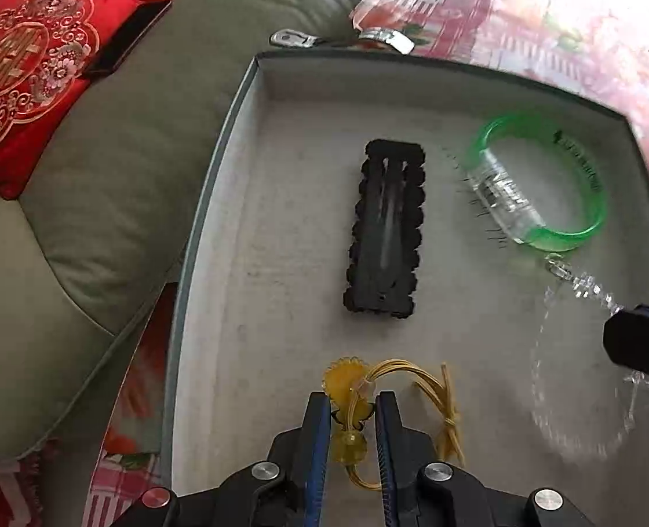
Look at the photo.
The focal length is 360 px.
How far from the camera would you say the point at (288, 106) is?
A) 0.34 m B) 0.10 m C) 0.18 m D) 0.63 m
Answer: C
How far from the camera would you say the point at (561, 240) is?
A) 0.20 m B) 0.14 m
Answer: B
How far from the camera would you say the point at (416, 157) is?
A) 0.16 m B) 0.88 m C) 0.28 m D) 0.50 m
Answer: A
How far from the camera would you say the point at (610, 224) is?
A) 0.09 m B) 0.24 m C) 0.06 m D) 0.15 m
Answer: D
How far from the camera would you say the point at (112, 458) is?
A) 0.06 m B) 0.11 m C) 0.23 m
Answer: B
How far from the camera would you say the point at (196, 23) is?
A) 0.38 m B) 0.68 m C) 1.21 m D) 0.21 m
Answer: A
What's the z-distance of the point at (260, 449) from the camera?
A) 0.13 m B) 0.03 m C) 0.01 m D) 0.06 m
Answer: A
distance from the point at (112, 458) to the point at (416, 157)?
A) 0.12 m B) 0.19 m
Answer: B
